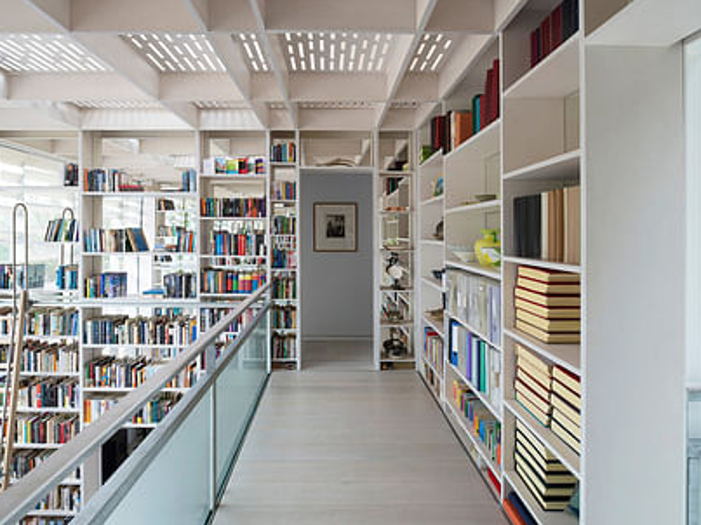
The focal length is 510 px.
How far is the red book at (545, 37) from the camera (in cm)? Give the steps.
Edges: (545, 18), (547, 56)
Actual size ≈ 15.6 cm
Size in the image = √((547 − 545)² + (56 − 18)²) = 38 px
Distance from the camera = focal length × actual size ÷ size in the image = 510 × 15.6 ÷ 38 = 209.4 cm
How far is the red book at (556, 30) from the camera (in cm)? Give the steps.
Edges: (555, 8), (557, 47)
Actual size ≈ 15.3 cm
Size in the image = √((557 − 555)² + (47 − 8)²) = 39 px
Distance from the camera = focal length × actual size ÷ size in the image = 510 × 15.3 ÷ 39 = 200.1 cm
